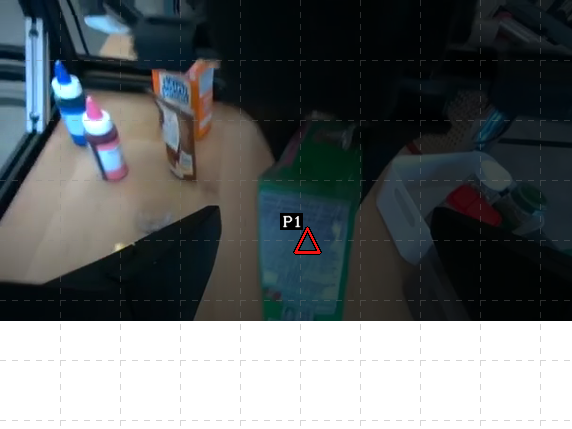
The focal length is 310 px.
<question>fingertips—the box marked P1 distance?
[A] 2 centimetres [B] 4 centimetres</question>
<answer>A</answer>
